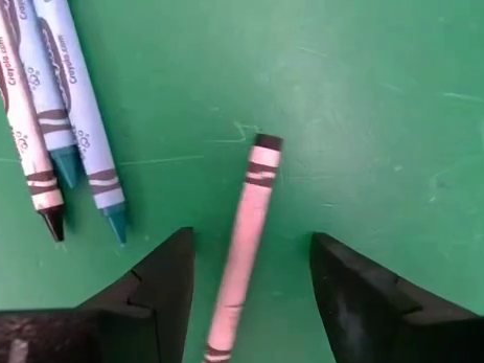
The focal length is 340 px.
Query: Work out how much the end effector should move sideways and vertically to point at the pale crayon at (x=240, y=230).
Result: Left by 0.5 cm, up by 0.6 cm.
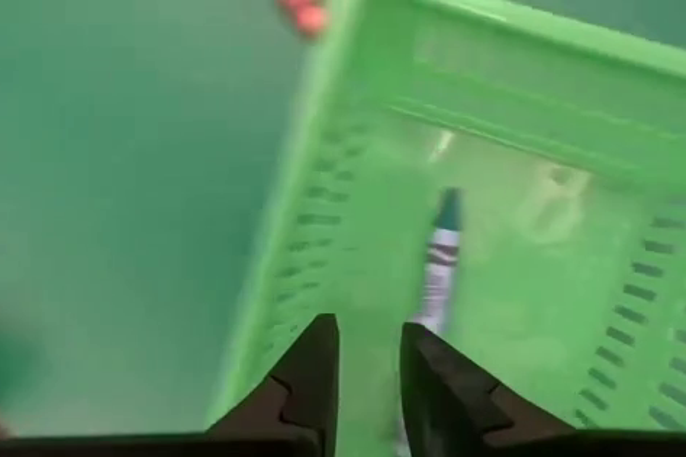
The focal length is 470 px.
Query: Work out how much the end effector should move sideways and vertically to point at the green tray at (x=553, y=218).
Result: Right by 6.5 cm, up by 1.5 cm.
